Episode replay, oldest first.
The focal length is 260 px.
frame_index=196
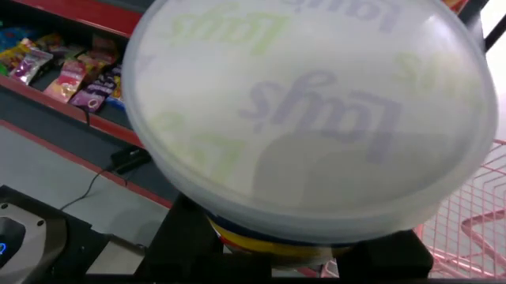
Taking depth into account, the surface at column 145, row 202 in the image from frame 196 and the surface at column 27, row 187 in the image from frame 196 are 22.9 inches apart.
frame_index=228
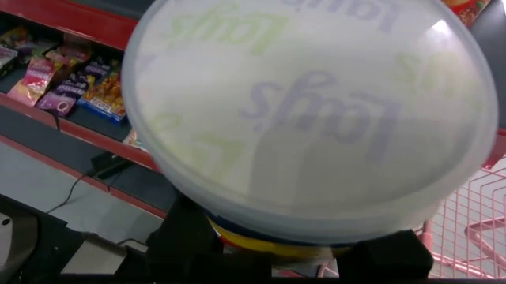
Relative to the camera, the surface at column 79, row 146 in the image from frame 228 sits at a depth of 45.0 inches.
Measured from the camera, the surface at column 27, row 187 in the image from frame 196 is 48.0 inches away.
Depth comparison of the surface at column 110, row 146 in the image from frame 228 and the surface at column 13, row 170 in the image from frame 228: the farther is the surface at column 13, row 170 in the image from frame 228.
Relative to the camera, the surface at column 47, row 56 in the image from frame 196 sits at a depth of 37.0 inches.
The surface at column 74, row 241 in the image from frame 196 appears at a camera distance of 12.9 inches.
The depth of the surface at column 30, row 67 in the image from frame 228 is 31.8 inches.
